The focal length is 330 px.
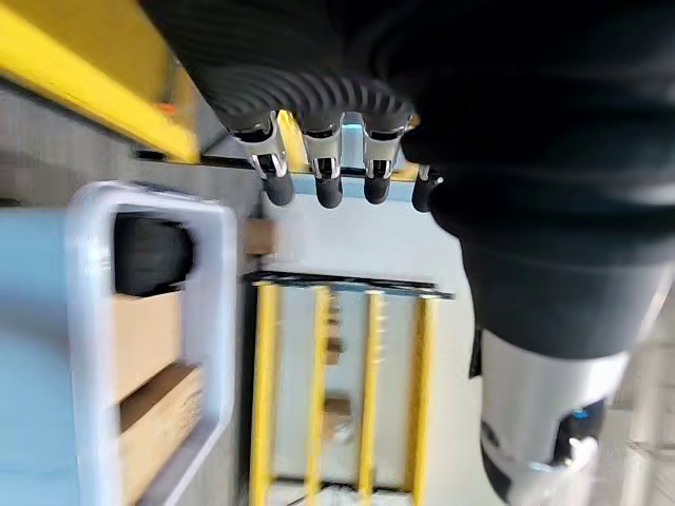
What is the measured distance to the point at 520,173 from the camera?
52 mm

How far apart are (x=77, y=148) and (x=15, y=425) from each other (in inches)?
29.90

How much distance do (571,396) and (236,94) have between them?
101 millimetres

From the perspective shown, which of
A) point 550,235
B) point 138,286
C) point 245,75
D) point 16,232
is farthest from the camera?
point 138,286

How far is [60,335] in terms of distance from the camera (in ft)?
1.093

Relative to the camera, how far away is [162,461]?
0.555 meters

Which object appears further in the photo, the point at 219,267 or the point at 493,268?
the point at 219,267

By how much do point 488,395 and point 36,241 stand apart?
0.425 metres

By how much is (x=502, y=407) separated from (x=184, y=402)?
2.176 feet

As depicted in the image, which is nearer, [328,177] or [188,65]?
[188,65]

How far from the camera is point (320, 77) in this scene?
2.86 inches

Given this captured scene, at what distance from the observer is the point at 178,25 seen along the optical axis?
0.065 metres

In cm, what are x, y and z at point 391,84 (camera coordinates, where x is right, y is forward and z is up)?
(0.9, 6.3, 3.5)

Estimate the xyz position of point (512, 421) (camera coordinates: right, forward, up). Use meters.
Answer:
(0.036, 0.072, -0.032)

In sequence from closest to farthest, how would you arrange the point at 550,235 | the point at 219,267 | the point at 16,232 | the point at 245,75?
the point at 550,235 < the point at 245,75 < the point at 16,232 < the point at 219,267

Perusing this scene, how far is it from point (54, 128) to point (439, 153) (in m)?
1.051

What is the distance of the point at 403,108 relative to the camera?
9.7 cm

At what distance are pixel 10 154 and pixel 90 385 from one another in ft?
2.205

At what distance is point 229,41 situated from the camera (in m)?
0.067

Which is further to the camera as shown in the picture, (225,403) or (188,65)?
(225,403)

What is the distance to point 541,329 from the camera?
6.0cm

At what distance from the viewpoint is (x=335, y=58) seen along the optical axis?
0.216 ft

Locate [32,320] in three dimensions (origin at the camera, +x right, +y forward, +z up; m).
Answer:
(-0.317, 0.335, -0.049)
